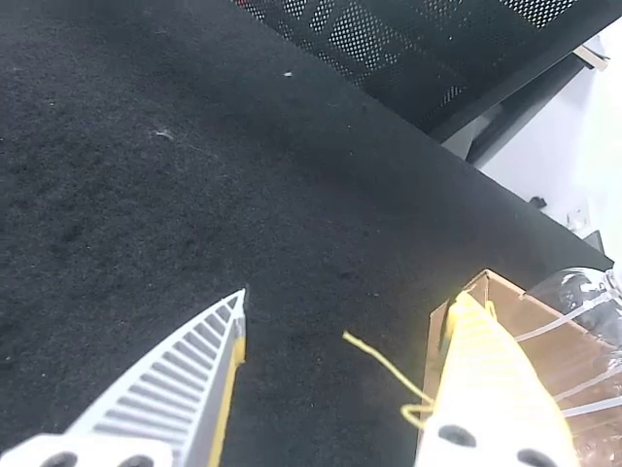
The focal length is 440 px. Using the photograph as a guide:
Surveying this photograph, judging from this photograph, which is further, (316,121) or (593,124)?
(593,124)

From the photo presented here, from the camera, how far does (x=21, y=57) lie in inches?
10.31

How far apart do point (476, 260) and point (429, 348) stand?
103 mm

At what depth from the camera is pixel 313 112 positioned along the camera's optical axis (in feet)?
1.177

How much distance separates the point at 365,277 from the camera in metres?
0.274

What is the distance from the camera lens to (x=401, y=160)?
37.2cm

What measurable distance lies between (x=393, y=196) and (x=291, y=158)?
85 millimetres

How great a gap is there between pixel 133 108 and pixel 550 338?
10.52 inches

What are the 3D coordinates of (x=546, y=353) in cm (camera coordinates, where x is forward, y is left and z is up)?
(22.4, -12.5, -6.3)

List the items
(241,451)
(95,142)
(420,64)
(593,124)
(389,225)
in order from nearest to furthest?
(241,451) → (95,142) → (389,225) → (420,64) → (593,124)

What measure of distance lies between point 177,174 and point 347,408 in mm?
158

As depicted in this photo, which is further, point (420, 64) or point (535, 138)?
point (535, 138)

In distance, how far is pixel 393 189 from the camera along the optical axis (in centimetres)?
34.2

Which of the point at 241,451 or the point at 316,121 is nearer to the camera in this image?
the point at 241,451

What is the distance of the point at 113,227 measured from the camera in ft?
0.726

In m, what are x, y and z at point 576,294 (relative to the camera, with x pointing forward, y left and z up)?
(0.202, -0.127, -0.030)

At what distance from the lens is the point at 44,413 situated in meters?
0.164

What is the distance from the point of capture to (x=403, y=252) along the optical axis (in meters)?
0.303

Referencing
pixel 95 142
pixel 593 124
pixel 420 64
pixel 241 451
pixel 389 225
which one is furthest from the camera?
pixel 593 124

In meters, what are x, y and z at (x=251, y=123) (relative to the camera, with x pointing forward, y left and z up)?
(0.317, 0.034, 0.076)

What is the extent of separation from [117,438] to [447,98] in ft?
1.534

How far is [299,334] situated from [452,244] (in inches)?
6.26

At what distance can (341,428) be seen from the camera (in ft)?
0.686
